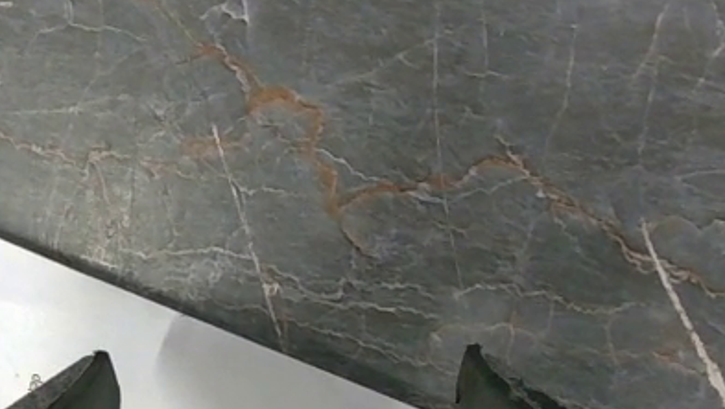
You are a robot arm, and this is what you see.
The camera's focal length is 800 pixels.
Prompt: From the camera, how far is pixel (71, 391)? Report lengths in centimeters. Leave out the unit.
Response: 11.4

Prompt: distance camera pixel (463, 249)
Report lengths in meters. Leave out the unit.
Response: 0.165

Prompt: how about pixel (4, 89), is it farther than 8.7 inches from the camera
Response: No.

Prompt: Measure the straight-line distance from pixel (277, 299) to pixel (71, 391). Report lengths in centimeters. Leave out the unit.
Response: 5.9

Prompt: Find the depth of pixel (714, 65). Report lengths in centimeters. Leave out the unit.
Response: 16.2

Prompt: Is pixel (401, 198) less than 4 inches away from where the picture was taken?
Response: No.

